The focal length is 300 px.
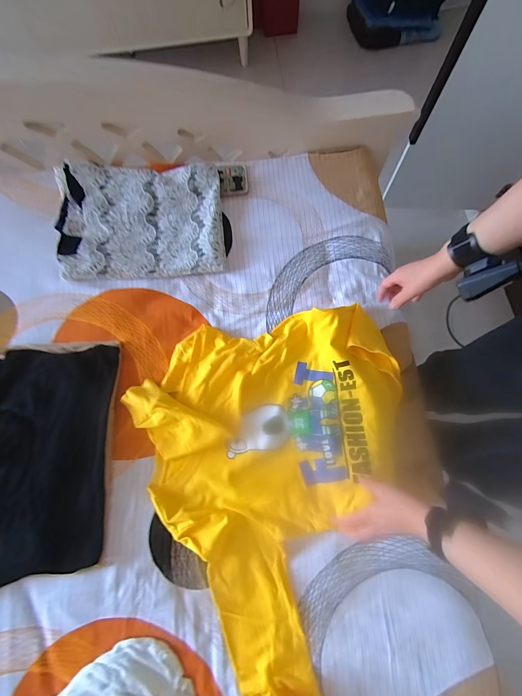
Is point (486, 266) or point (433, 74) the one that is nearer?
point (486, 266)

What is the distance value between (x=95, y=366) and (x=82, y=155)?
1.476 ft

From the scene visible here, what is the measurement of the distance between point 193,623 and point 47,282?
71.7 cm

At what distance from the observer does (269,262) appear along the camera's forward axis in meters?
0.657

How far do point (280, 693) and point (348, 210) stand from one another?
2.843 feet

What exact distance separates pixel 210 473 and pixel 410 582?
1.264ft

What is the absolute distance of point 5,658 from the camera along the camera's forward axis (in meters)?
0.488

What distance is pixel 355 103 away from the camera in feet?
2.128

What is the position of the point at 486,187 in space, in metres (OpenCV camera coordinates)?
(0.727, -0.517, 0.968)

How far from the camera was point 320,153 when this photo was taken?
707 millimetres

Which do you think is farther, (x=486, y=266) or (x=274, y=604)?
(x=274, y=604)

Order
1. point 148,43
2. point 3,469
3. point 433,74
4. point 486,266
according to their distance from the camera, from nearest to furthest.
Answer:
1. point 486,266
2. point 3,469
3. point 148,43
4. point 433,74

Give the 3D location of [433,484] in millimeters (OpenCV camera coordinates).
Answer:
(312, 246, 541)

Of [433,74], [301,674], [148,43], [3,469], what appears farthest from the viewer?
[433,74]

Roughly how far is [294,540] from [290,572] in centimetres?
5.2

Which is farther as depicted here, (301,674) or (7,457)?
(7,457)

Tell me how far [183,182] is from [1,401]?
1.867ft

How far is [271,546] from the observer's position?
1.702 ft

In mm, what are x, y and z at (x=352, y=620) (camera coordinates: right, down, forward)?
(151, 450, 496)

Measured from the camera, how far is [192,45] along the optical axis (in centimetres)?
123.6

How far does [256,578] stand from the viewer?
1.669ft

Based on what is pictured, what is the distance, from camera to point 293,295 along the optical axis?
2.093ft

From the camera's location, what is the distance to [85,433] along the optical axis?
57.0 centimetres
